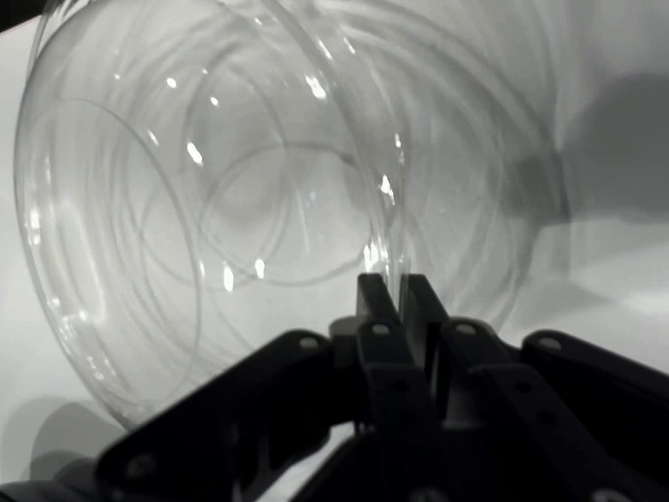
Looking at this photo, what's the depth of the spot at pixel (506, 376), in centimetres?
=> approximately 10.3 cm
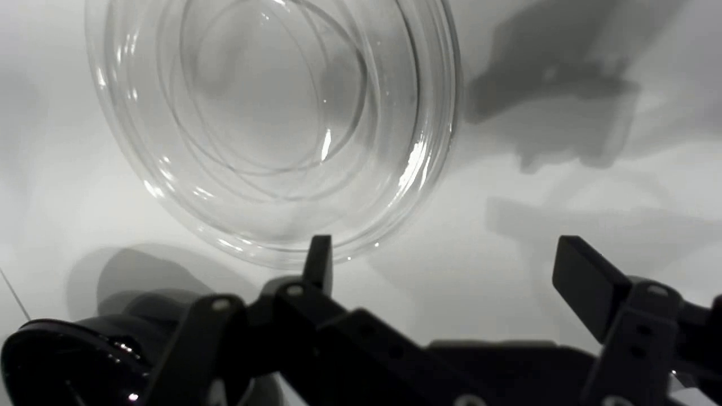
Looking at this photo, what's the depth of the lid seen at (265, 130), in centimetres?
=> approximately 27.2 cm
